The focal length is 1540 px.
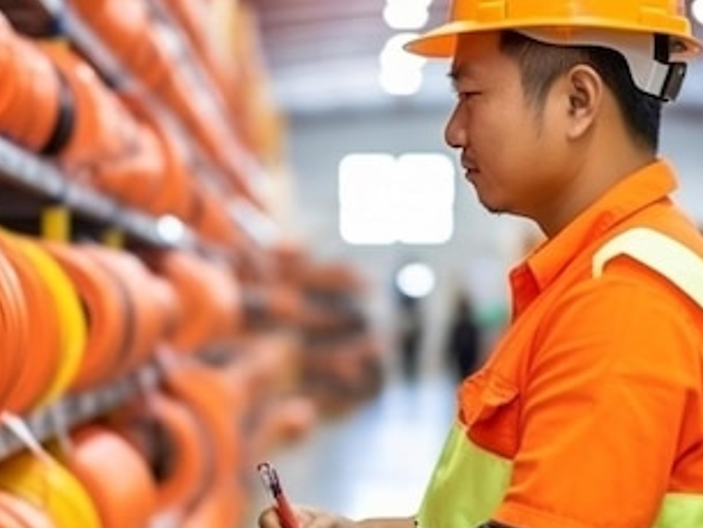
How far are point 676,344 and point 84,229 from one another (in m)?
4.10

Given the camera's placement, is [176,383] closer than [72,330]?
No

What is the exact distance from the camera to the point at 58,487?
144 inches

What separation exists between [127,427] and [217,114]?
4.66m

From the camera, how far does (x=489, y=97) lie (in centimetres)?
215

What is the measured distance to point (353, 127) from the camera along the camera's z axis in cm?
3152

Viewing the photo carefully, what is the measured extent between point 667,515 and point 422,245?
28583mm

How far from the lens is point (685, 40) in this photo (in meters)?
2.20

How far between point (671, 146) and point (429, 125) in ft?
16.2

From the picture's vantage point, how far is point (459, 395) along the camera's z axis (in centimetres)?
217

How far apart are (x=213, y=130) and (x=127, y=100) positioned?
11.4ft

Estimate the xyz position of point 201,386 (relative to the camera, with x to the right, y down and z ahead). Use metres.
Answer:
(-0.66, 0.54, 6.73)

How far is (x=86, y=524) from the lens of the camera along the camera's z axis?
375 centimetres

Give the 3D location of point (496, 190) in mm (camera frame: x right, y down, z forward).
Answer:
(201, -102, 2164)

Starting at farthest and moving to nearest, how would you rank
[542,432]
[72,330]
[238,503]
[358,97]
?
[358,97], [238,503], [72,330], [542,432]

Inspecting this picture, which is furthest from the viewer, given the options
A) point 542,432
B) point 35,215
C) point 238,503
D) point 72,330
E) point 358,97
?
point 358,97

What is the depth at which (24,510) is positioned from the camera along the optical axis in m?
3.21

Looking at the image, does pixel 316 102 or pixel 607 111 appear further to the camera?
pixel 316 102

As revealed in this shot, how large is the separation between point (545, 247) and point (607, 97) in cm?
22

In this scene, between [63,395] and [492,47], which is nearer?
[492,47]

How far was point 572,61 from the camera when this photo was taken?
2.13m

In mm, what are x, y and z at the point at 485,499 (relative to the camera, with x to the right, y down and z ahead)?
(180, 318, 2088)

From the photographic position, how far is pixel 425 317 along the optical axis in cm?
3042
